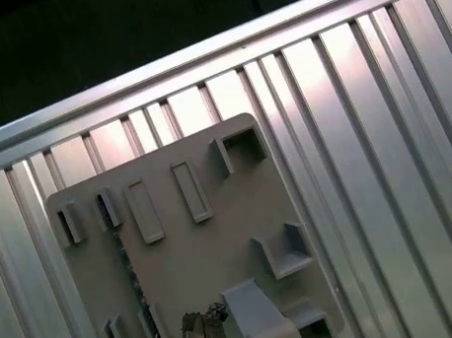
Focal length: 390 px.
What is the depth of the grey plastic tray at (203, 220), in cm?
34.4
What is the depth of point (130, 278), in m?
0.346
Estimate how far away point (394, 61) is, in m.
0.374
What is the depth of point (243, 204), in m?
0.358
